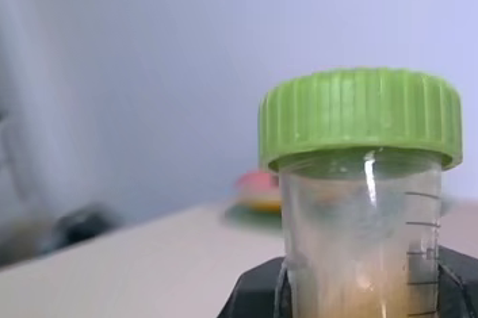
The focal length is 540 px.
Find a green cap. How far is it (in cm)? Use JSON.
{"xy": [343, 108], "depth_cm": 7.5}
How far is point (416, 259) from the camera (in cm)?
8.2
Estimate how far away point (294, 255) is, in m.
0.086
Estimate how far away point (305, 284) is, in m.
0.084
